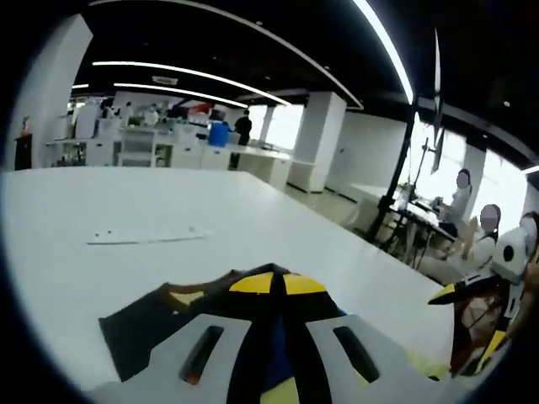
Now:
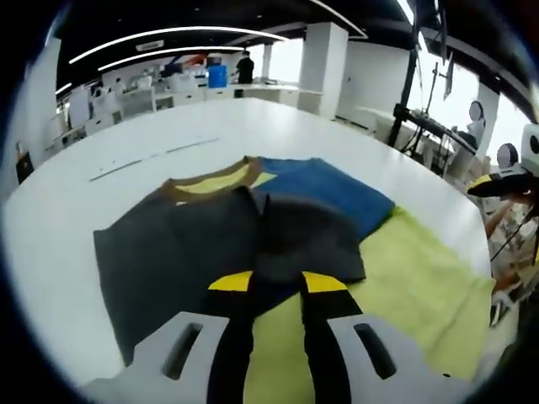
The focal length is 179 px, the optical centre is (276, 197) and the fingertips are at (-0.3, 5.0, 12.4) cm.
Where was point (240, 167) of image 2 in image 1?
[226, 281]
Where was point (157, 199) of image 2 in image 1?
[157, 300]
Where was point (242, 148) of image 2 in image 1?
[229, 255]
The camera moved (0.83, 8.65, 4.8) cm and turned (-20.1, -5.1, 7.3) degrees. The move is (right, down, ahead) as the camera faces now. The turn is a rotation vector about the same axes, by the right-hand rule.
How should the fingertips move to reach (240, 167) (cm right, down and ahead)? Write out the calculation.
Match in image 1: (226, 281)
Lens distortion: too large to triangulate
Estimated depth ≈ 24.5 cm
Right of the camera ≈ -5.1 cm
Down from the camera ≈ -4.3 cm
From the fingertips = (right, down, depth) - fingertips = (-5.1, -4.3, 24.5) - (-0.3, 5.0, 12.4) = (-4.8, -9.3, 12.1) cm
If I closed now, would that point be between the fingertips? no
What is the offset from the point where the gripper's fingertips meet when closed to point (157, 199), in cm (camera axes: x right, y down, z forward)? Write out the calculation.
Match in image 1: (157, 300)
Lens distortion: too large to triangulate
Estimated depth ≈ 17.3 cm
Right of the camera ≈ -13.7 cm
Down from the camera ≈ 0.1 cm
From the fingertips = (right, down, depth) - fingertips = (-13.7, 0.1, 17.3) - (-0.3, 5.0, 12.4) = (-13.4, -4.9, 4.9) cm
If I closed now, would that point be between the fingertips? no
